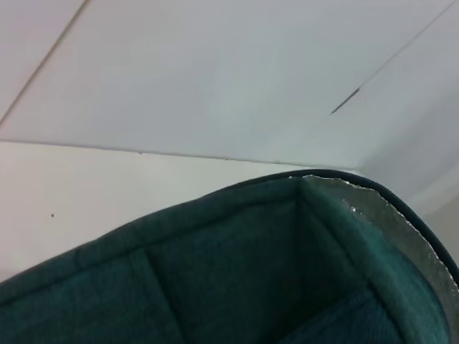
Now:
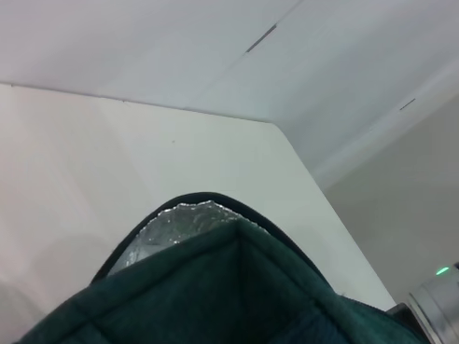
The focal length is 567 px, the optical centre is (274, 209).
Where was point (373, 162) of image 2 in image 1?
[456, 202]
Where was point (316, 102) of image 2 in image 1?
[397, 149]
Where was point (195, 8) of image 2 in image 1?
[289, 81]
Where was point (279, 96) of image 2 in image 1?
[362, 146]
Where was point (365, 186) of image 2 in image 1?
[448, 226]
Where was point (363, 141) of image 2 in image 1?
[445, 182]
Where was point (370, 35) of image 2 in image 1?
[450, 89]
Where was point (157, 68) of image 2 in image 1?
[254, 131]
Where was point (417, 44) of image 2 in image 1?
out of view
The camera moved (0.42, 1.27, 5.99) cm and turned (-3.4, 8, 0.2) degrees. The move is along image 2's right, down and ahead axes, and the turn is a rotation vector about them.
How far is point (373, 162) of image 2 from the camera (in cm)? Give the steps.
Match in image 1: (456, 202)
Lens distortion: small
With the camera's turn undone = (456, 202) rotated by (3.4, -8, -0.2) degrees = (372, 169)
Shift in y = 169 - 162 = 7 px, too small to triangulate
Depth ≈ 149.3 cm
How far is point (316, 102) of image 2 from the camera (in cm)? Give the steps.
Match in image 1: (397, 149)
Lens distortion: small
With the camera's turn undone = (397, 149) rotated by (3.4, -8, -0.2) degrees = (316, 116)
Shift in y = 116 - 102 = 14 px
Pixels from centre = 116 - 209 = -93 px
Depth = (focal length × move down - pixels from centre × move ahead) / shift = (567 × 1.27 - (-93) × 5.99) / 14 = (720.09 - (-557.07)) / 14 = 1277.16 / 14 = 91.2 cm
